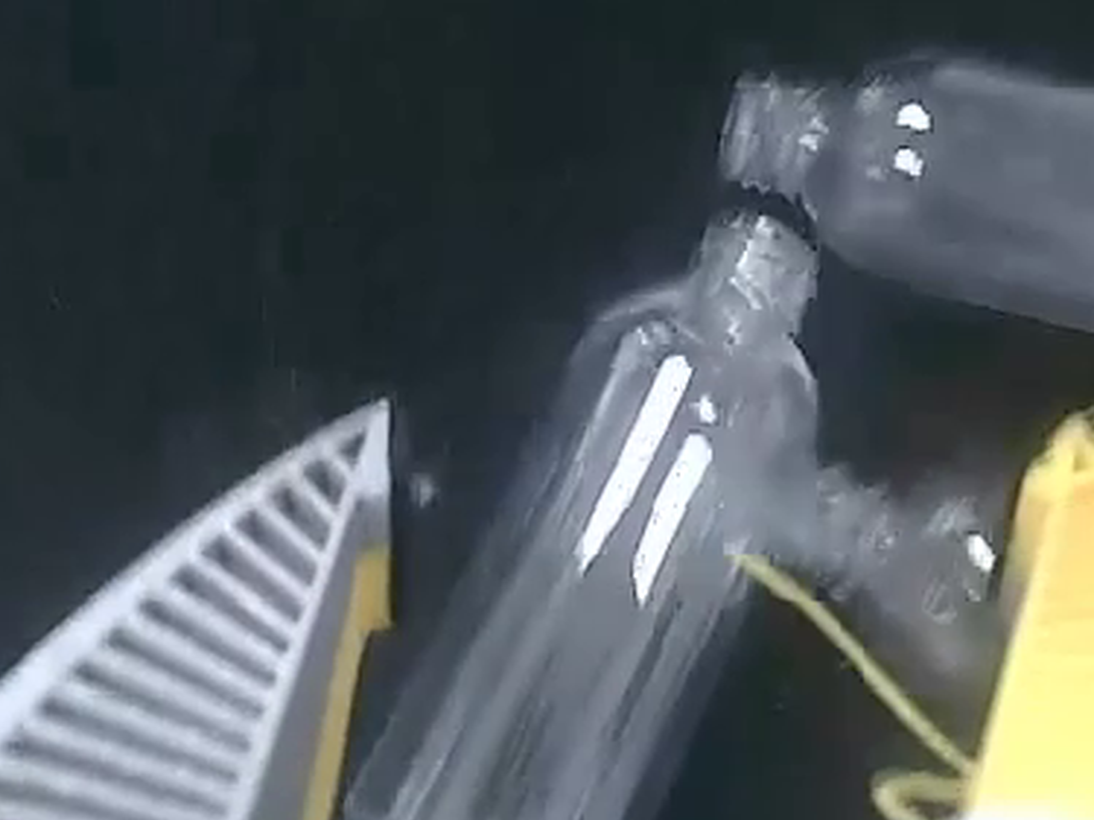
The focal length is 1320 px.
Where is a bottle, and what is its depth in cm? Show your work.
Pixel: (514, 777)
Opposite edges: (508, 511), (732, 616)
Apparent size = √((732 − 508)² + (616 − 511)²) = 247 px
Real size ≈ 3.8 cm
Depth = focal length × real size ÷ apparent size = 1320 × 3.8 ÷ 247 = 20.3 cm
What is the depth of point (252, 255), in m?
0.231
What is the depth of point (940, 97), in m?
0.199
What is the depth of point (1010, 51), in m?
0.253
